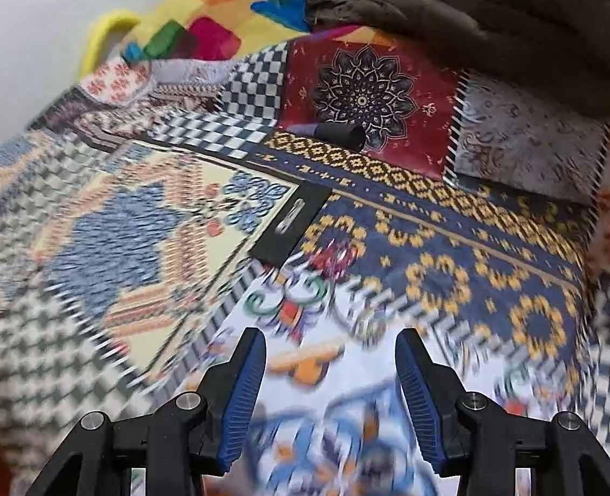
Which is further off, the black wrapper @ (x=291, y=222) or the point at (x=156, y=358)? The black wrapper @ (x=291, y=222).
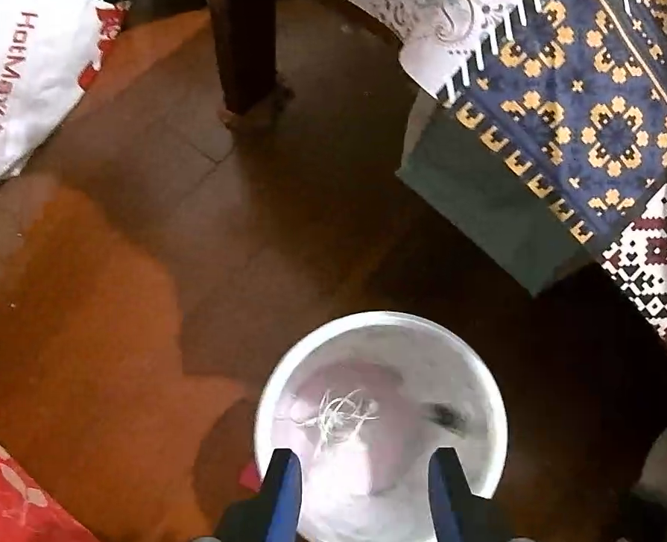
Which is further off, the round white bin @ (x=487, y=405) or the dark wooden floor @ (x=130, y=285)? The dark wooden floor.
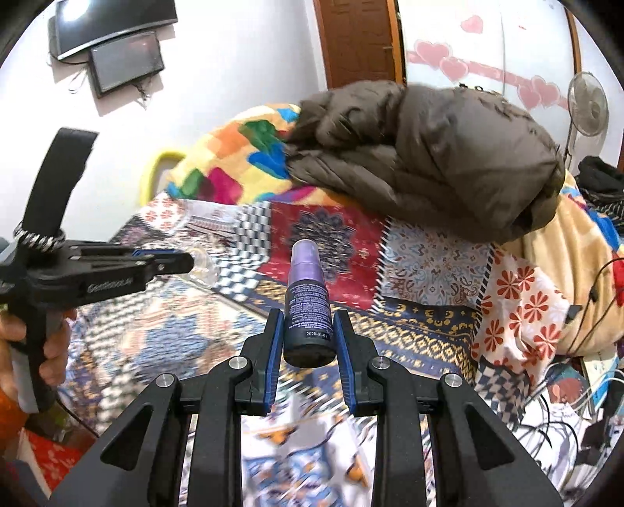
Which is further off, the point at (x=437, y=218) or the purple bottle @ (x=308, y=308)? The point at (x=437, y=218).
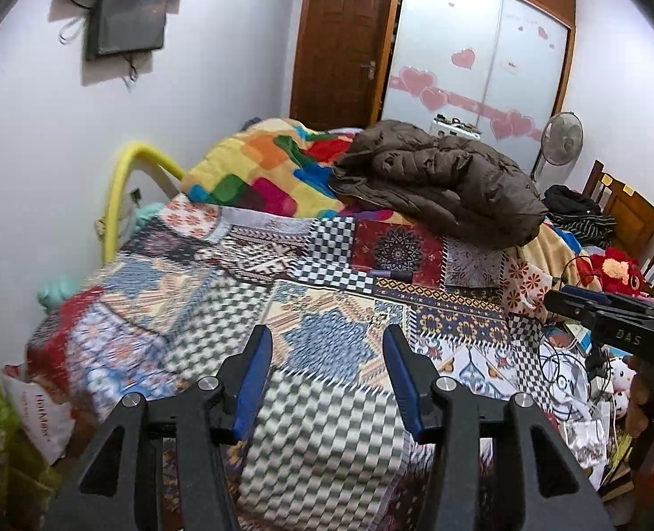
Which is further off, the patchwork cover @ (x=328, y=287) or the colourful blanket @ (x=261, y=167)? The colourful blanket.
